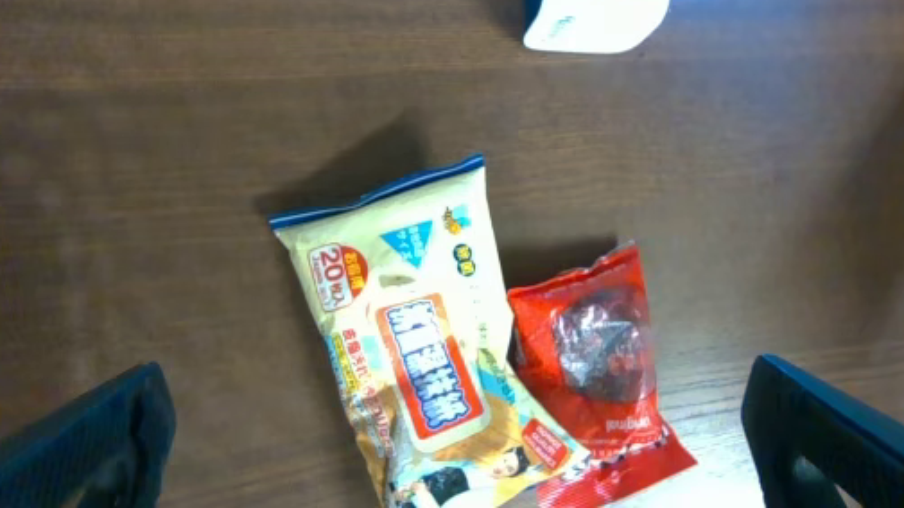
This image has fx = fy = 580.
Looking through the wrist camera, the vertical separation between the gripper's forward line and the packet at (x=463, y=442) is 21.2 centimeters down.
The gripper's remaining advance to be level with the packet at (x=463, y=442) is 16.9 centimeters.
